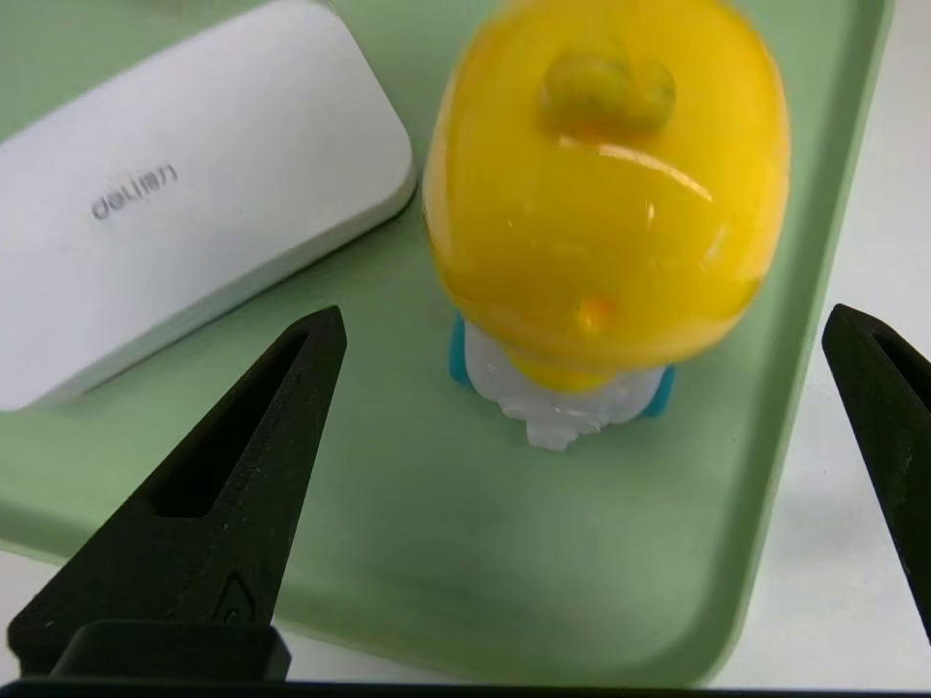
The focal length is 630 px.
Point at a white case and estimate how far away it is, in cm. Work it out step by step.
Location: (218, 166)
Endpoints: (91, 92), (218, 315)
Span in the image = √((218 - 91)² + (315 - 92)²) = 257 px
Physical span ≈ 6.3 cm
Depth = focal length · physical span / span in the image = 630 · 6.3 / 257 = 15.4 cm
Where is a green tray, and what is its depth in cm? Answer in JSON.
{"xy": [503, 560], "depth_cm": 17.7}
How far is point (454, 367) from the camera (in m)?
0.16
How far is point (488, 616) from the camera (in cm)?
17.6
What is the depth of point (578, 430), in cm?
16.1
